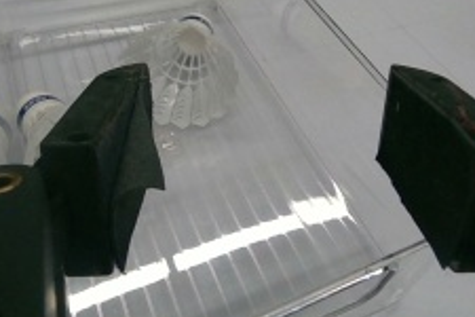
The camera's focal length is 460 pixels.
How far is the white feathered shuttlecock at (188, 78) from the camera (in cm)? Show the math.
Physical size ≈ 6.7 cm
Opposite edges: (162, 26), (209, 120)
Size in the image = √((209 − 162)² + (120 − 26)²) = 105 px
Depth = focal length × physical size ÷ size in the image = 460 × 6.7 ÷ 105 = 29.4 cm
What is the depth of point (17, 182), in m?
0.074
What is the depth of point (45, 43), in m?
0.303
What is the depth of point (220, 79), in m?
0.293
